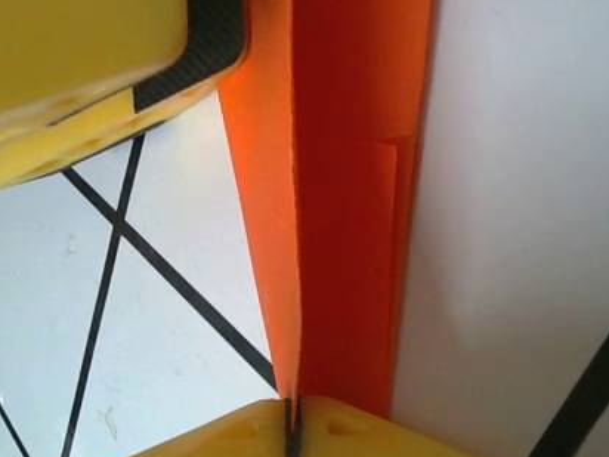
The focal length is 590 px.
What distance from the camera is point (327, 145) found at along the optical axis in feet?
0.297

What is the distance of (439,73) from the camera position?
0.081 meters

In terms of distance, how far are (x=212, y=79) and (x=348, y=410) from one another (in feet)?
0.184

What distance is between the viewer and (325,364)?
3.73 inches

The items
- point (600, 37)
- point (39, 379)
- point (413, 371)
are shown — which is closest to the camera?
point (600, 37)

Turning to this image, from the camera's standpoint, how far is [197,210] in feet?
0.389

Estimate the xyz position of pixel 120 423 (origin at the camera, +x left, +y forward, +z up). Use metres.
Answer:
(0.046, 0.146, -0.049)

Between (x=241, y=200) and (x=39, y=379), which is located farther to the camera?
(x=39, y=379)

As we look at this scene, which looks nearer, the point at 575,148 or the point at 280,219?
the point at 575,148

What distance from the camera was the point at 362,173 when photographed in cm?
8.8

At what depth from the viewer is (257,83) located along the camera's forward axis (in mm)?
97

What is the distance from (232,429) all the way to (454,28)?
62 millimetres

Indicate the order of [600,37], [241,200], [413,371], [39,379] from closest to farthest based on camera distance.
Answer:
[600,37], [413,371], [241,200], [39,379]

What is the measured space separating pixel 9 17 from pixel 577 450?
0.081m

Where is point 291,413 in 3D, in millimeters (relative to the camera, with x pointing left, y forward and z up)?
(2, 83, -26)

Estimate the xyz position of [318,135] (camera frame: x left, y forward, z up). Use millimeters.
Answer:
(-2, 91, 15)

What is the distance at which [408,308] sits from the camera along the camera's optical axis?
0.088m

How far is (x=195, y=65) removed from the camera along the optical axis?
3.55 inches

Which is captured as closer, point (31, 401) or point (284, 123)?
point (284, 123)

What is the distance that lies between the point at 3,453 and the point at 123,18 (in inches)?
7.66

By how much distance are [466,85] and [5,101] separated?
56mm

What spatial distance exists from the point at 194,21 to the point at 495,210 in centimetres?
5.2

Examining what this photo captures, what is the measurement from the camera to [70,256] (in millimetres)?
157
